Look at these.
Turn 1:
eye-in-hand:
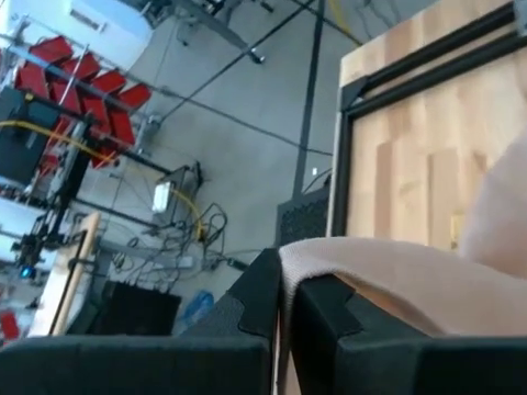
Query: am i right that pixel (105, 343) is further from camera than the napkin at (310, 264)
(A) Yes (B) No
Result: (B)
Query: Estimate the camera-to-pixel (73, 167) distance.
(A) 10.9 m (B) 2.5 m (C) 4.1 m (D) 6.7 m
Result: (B)
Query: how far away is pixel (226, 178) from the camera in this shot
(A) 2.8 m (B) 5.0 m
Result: (A)
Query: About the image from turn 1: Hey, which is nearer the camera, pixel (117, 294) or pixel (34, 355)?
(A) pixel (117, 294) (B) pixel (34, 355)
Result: (B)
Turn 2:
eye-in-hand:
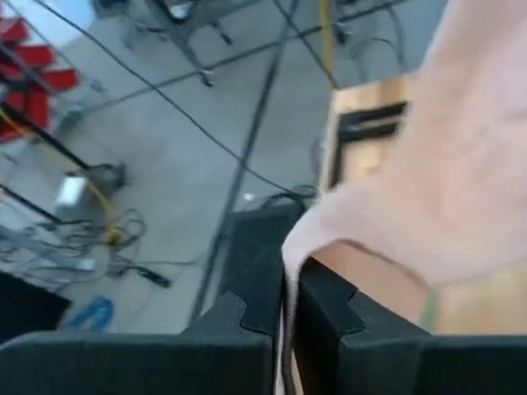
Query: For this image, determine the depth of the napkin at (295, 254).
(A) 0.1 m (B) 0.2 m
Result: (A)
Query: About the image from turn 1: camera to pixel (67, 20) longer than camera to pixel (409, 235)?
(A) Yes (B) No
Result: (A)
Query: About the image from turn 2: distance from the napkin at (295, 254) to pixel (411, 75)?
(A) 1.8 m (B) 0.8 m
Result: (B)
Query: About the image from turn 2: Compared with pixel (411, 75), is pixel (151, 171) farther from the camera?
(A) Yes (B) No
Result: (A)
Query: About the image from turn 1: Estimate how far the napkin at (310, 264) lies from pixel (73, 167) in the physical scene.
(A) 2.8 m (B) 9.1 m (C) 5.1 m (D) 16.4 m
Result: (A)
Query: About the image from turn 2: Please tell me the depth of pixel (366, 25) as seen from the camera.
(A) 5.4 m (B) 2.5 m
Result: (B)
